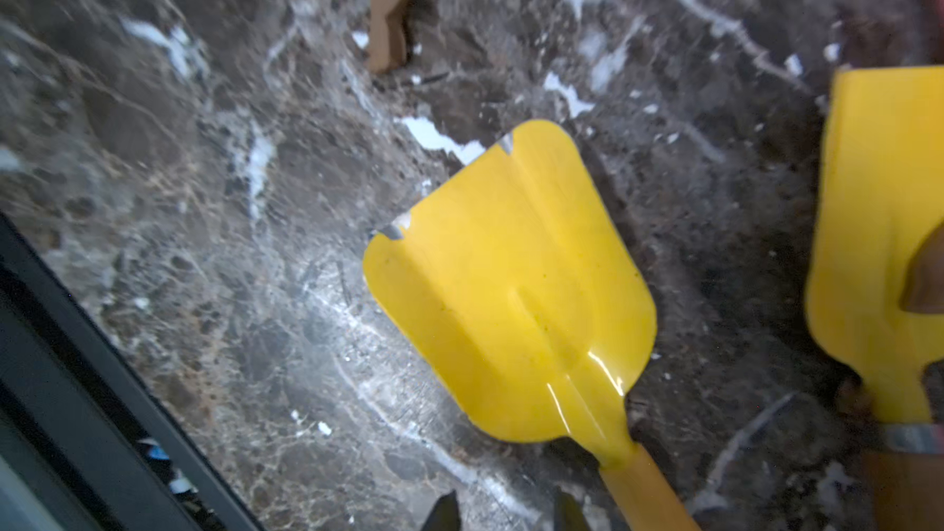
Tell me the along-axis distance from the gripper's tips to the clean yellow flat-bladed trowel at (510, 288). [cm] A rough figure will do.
4 centimetres.

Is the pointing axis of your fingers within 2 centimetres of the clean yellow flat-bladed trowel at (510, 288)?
Nope.

